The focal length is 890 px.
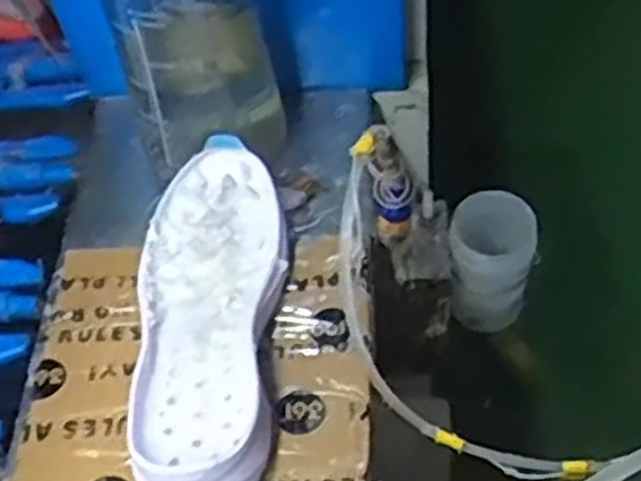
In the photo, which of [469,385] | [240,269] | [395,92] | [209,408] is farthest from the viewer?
[469,385]

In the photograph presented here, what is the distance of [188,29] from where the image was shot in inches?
26.07

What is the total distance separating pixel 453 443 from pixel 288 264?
18.0 cm

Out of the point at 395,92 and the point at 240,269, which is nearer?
the point at 240,269

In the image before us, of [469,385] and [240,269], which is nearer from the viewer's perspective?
[240,269]

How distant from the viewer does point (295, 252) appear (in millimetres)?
697

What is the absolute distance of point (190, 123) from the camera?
0.702m

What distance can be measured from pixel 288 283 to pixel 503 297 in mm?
217

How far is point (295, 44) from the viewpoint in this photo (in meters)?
0.804

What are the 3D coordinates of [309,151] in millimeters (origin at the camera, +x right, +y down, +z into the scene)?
(-8, -76, 787)

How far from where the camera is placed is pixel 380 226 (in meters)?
0.715

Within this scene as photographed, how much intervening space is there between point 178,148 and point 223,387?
0.692ft

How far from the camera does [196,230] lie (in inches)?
27.00

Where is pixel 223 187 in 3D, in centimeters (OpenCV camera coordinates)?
(-7.3, -3.9, 70.1)

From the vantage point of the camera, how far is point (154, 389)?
0.596 m

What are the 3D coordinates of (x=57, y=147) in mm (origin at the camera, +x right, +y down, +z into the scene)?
(-238, -82, 857)

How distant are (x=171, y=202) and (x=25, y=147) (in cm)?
23.4

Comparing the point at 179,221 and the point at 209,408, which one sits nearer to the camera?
the point at 209,408

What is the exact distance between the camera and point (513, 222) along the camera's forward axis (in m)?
0.789

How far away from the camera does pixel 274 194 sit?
69.2 cm

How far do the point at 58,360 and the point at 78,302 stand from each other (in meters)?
0.052

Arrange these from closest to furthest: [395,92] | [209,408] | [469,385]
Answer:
[209,408] → [395,92] → [469,385]

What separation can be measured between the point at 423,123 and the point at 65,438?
442mm
